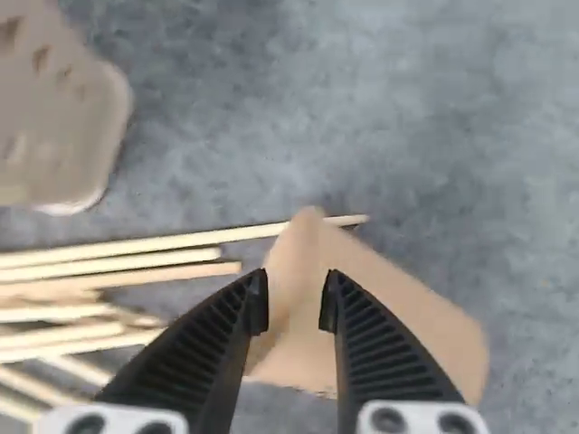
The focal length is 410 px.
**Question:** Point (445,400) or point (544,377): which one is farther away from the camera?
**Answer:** Point (544,377).

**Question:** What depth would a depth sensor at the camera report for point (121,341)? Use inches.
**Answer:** 7.4 inches.

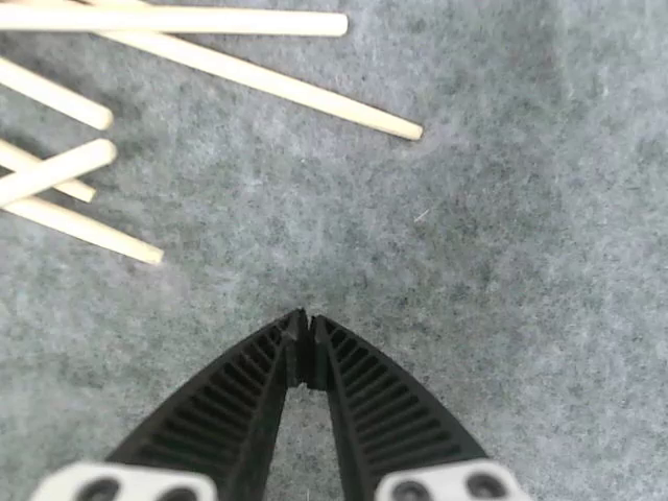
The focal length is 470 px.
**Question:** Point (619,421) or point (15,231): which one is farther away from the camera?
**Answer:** Point (619,421).

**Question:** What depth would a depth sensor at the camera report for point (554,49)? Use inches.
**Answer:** 5.5 inches.

